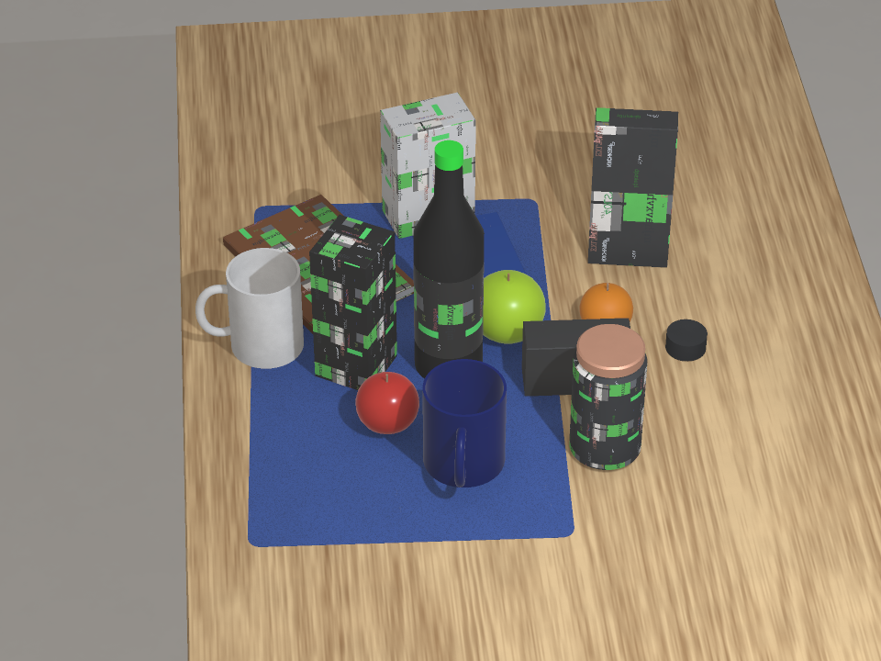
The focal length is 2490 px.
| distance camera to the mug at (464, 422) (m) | 2.57 |
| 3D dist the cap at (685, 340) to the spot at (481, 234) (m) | 0.29 |
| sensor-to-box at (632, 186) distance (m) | 2.83 |
